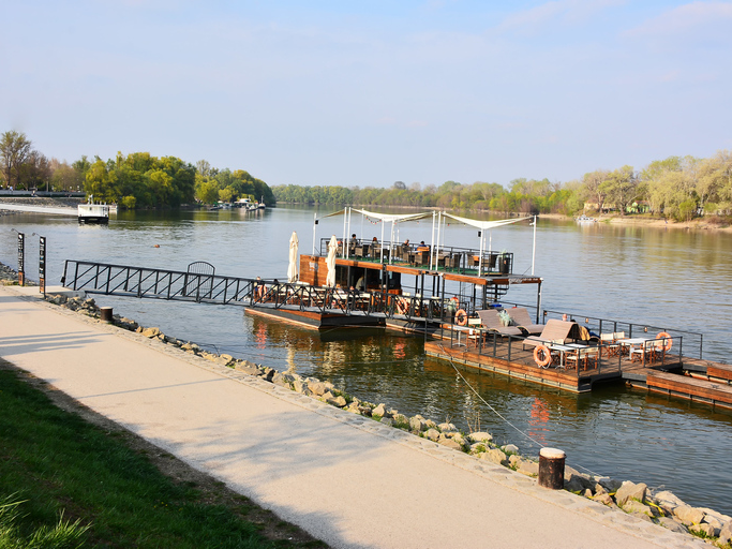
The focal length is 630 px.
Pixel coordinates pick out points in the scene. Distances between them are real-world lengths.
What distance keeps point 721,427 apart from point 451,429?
8.54 meters

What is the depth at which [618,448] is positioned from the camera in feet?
52.1

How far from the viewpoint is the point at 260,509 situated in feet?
25.3

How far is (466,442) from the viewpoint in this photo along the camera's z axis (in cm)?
1241

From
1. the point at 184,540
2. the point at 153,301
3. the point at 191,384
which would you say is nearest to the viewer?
the point at 184,540

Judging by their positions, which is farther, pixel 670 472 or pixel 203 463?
pixel 670 472

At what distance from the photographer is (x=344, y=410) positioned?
1280 cm

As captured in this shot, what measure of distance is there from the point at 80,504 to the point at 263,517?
201 cm

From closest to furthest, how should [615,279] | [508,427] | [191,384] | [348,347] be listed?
[191,384], [508,427], [348,347], [615,279]

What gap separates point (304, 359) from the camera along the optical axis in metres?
24.4

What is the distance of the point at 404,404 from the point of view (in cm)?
1871

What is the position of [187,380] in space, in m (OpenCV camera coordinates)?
(-3.96, 2.34, 14.12)

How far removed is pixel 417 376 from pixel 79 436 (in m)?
14.2

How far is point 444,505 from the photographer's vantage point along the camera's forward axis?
8.17 metres

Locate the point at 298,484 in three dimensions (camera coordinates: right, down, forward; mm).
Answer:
(-910, 2829, 8582)

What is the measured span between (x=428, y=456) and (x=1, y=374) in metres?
8.61

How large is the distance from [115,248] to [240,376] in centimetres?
5806

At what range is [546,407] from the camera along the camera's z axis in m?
18.9

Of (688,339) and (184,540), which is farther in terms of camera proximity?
(688,339)

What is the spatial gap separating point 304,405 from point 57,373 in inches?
219

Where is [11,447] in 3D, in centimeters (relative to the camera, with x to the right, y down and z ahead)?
(-432, 211, 779)

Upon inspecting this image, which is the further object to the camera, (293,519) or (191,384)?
(191,384)

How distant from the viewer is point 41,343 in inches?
655
